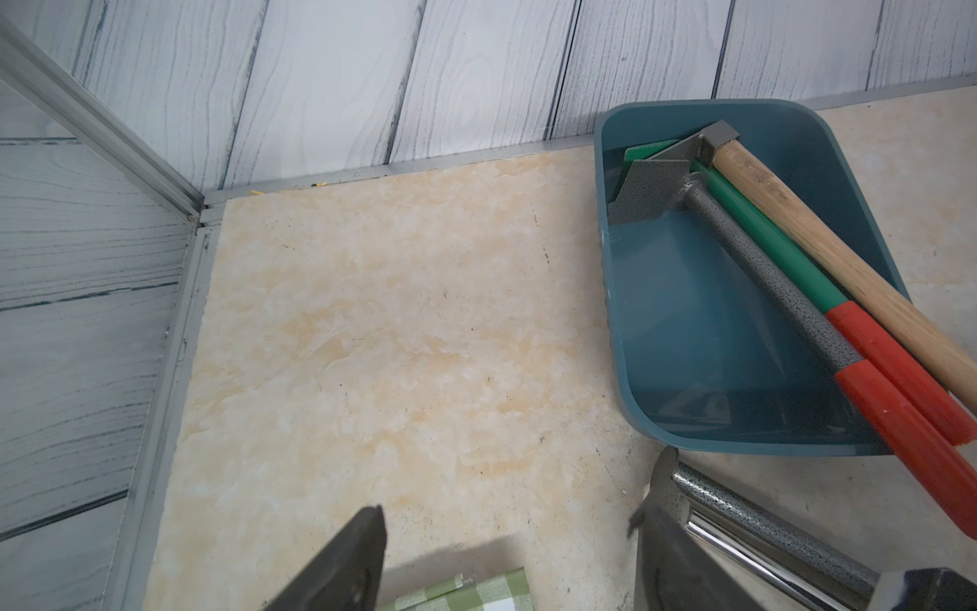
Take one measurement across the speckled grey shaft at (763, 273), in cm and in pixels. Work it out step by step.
Actual size ≈ 20.4 cm
Endpoints: (685, 187), (848, 365)
Size in the image = √((848 - 685)² + (365 - 187)²) = 241 px
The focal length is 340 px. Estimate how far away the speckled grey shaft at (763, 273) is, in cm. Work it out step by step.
Depth = focal length · actual size / size in the image = 340 · 20.4 / 241 = 28.8 cm
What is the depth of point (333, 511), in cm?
30.5
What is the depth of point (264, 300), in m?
0.390
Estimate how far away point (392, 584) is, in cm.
28.3
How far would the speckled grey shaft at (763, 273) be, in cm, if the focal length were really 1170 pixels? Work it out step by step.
Depth = focal length · actual size / size in the image = 1170 · 20.4 / 241 = 99.0 cm
